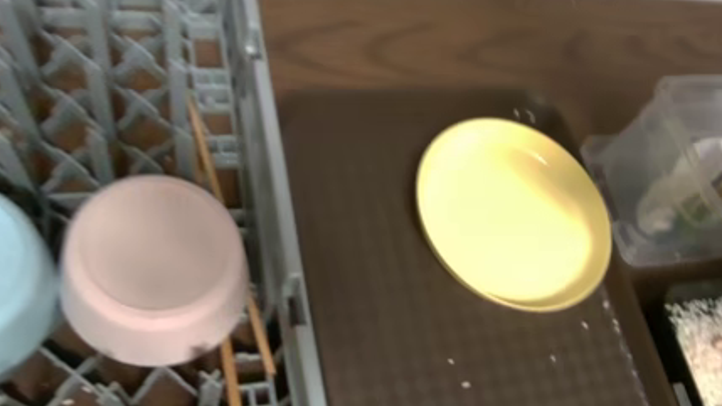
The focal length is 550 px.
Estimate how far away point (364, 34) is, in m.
0.536
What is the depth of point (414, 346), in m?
0.425
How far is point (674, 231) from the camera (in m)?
0.495
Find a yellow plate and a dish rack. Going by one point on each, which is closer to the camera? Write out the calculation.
Yellow plate: at (512, 209), depth ≈ 49.2 cm
Dish rack: at (10, 85), depth ≈ 34.8 cm
Compare the depths: 34.8 < 49.2
Closer to the camera: dish rack
